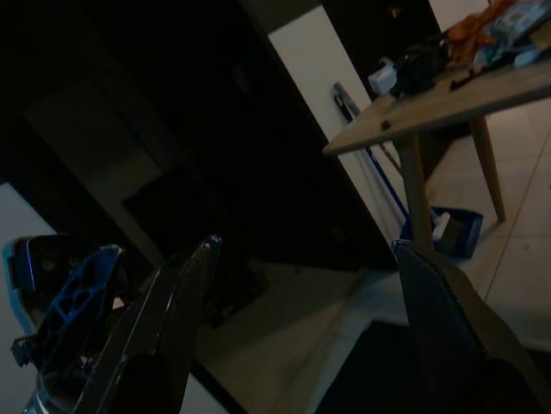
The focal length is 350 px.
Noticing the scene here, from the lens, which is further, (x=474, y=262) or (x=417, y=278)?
(x=474, y=262)

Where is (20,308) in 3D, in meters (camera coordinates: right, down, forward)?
(-0.154, 0.065, 0.211)

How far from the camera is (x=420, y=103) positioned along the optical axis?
75.5cm

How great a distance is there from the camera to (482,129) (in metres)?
1.131

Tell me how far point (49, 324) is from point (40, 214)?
2.109ft

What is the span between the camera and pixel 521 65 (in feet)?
1.961

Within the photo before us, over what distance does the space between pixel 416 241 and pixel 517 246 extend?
527mm

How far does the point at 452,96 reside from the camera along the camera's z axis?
2.238 feet

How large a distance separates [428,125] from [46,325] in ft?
2.151

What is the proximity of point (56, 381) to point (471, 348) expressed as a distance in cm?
20.1

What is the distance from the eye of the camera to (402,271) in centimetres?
10.8

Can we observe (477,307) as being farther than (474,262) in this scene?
No

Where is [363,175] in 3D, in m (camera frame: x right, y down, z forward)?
(0.342, -0.097, 1.348)

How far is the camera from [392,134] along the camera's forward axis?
0.727m

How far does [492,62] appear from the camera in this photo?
660 millimetres

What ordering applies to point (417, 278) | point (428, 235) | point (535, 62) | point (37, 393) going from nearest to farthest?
point (417, 278) → point (37, 393) → point (535, 62) → point (428, 235)

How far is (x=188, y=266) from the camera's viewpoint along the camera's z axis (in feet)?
0.297

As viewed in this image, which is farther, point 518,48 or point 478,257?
point 478,257

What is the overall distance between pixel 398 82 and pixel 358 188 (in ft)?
1.838

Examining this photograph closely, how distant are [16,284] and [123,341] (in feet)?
0.652

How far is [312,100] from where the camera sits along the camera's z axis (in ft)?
4.076

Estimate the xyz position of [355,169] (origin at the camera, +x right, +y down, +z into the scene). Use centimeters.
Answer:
(30.4, -11.8, 132.6)

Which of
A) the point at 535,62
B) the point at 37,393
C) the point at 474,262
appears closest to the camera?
the point at 37,393
